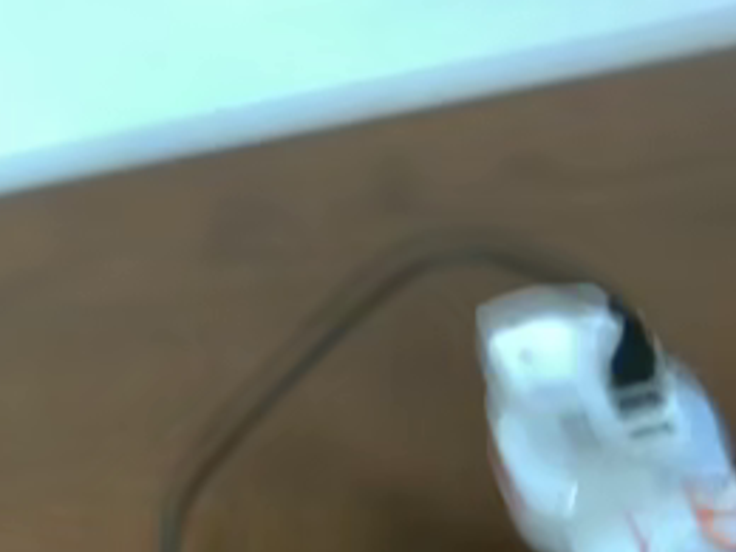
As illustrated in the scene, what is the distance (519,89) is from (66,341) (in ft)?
0.964

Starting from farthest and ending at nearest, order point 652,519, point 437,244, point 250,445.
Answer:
point 437,244 → point 250,445 → point 652,519

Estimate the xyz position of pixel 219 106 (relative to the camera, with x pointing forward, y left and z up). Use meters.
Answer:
(0.539, 0.089, 0.100)

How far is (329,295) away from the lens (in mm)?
440

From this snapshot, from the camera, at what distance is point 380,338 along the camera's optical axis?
0.417 meters

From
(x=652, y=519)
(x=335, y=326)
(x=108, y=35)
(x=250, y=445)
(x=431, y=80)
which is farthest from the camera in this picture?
(x=431, y=80)

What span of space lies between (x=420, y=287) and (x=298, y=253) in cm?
6.6

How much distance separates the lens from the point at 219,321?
0.434 metres

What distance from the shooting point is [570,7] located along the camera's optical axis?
546 mm

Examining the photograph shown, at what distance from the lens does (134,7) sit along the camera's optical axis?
48.6 centimetres

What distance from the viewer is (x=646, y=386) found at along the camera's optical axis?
1.012 ft

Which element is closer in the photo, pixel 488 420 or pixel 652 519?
pixel 652 519

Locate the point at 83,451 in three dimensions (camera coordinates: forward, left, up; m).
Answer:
(0.386, 0.124, -0.076)

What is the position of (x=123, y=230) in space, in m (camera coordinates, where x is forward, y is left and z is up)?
(0.491, 0.135, 0.025)

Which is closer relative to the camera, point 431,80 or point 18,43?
point 18,43

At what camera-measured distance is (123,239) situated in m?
0.485

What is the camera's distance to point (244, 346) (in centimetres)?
42.2

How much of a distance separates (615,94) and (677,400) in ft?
0.881

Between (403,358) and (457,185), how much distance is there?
121 millimetres

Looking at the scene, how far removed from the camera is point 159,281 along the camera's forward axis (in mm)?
458

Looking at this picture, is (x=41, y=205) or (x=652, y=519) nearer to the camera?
(x=652, y=519)

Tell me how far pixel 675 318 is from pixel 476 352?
8.5 cm

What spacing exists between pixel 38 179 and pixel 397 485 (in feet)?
0.996
